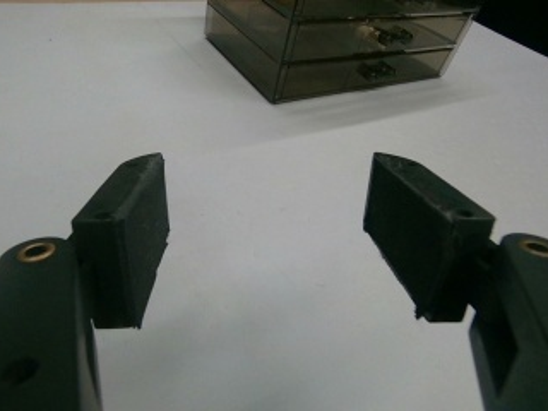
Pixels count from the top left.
viewer distance to the surface at <274, 343> = 0.168 m.
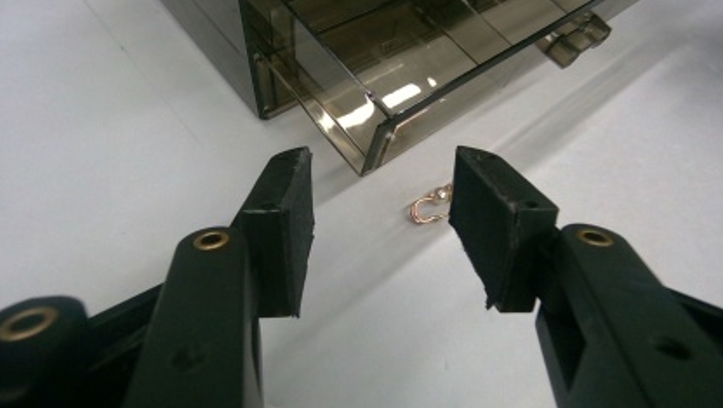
viewer distance to the surface at <390, 184> = 0.172 m.
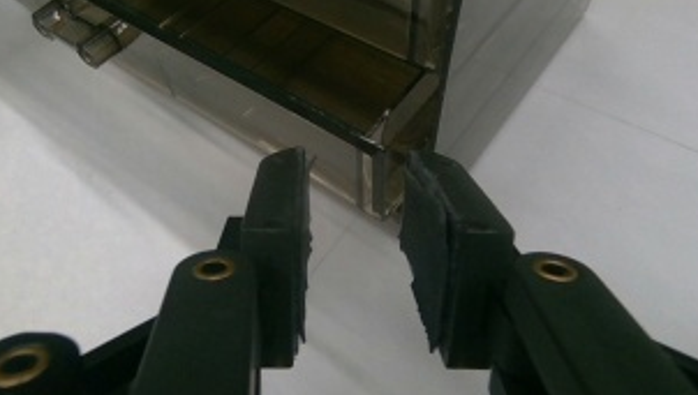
viewer distance to the surface at <509, 125> = 0.192 m.
